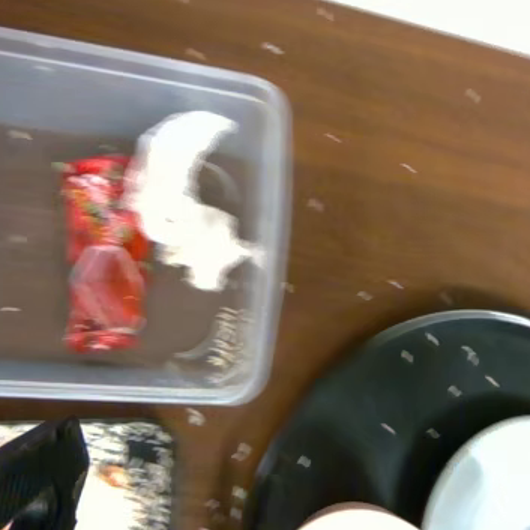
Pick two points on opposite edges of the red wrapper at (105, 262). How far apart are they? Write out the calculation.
Physical span ≈ 13.5 cm
Opposite edges: (103, 156), (108, 348)
Apparent span = √((108 − 103)² + (348 − 156)²) = 192 px
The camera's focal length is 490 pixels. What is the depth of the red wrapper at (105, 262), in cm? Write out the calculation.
Depth = focal length × physical span ÷ apparent span = 490 × 13.5 ÷ 192 = 34.5 cm
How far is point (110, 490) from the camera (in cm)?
31.6
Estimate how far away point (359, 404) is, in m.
0.360
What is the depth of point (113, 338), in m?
0.328
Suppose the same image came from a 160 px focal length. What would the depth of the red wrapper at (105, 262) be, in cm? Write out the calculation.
Depth = focal length × physical span ÷ apparent span = 160 × 13.5 ÷ 192 = 11.2 cm
